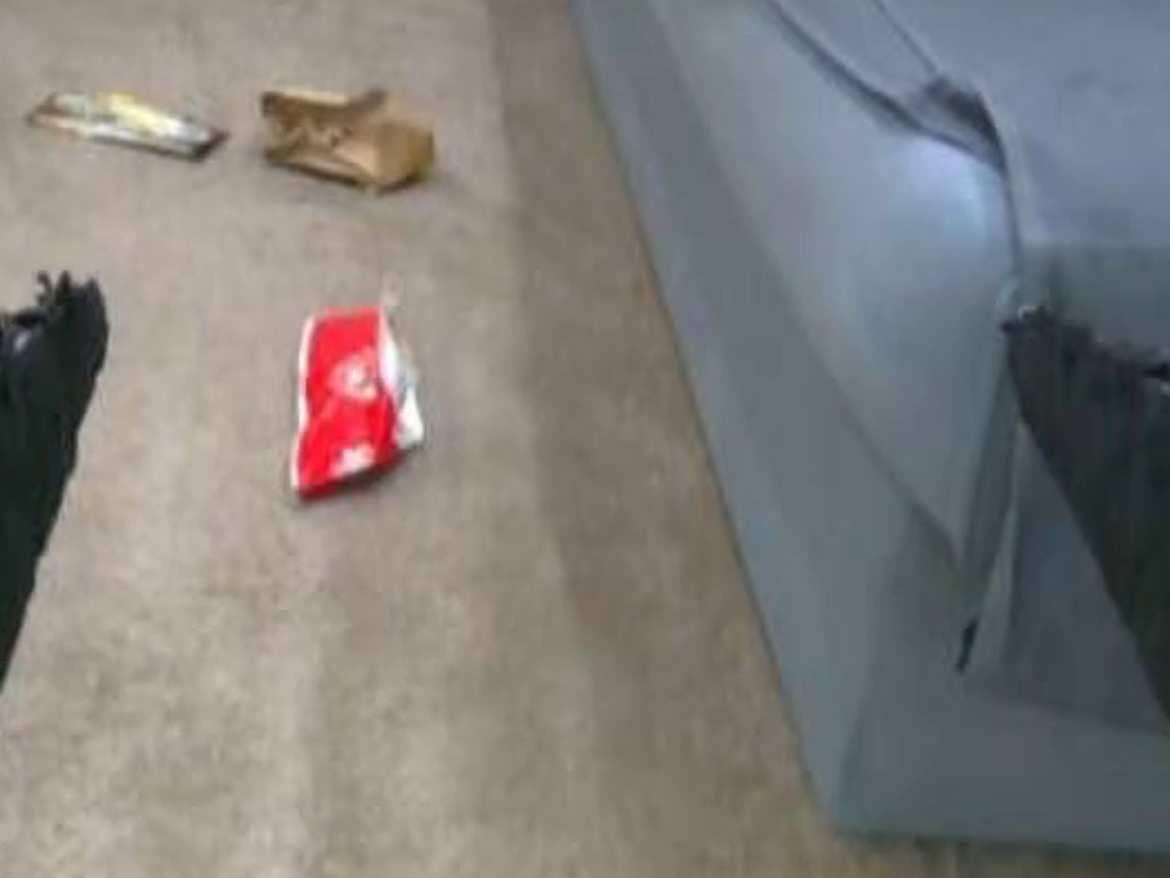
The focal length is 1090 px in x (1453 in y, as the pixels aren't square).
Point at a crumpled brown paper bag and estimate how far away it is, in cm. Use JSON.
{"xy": [349, 139], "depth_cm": 112.8}
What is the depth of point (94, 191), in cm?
107.6
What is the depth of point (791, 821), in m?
0.608
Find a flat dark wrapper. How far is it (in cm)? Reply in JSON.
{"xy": [128, 123], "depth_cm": 118.3}
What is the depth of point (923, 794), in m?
0.579
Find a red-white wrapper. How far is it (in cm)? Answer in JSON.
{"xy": [356, 398], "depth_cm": 80.7}
